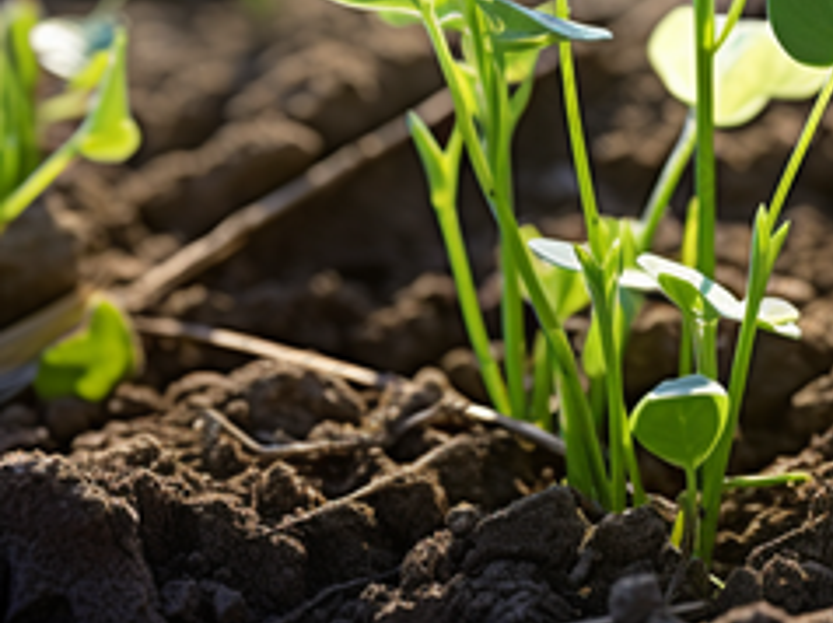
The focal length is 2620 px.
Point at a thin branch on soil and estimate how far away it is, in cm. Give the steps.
Position in the image: (393, 435)
Opposite edges: (201, 414), (561, 439)
Span in pixels = sqrt((561 - 201)^2 + (439 - 414)^2) = 361 px
True span ≈ 5.4 cm
Distance from the camera = focal length * true span / span in pixels = 2620 * 5.4 / 361 = 39.2 cm
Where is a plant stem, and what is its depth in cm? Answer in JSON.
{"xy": [495, 138], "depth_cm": 35.8}
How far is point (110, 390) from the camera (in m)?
0.412
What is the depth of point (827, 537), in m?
0.360
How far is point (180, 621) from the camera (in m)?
0.351
